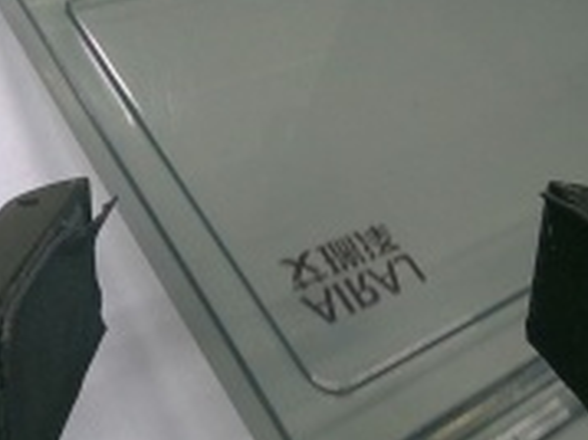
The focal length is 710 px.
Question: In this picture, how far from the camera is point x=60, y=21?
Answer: Approx. 161 millimetres

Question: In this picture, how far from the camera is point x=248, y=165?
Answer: Approx. 160 millimetres

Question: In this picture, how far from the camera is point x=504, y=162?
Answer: Approx. 187 millimetres

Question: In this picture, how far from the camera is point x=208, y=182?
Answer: Approx. 155 millimetres

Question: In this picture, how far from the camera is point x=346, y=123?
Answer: Approx. 176 millimetres

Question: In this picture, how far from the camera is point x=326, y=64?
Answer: Approx. 183 millimetres

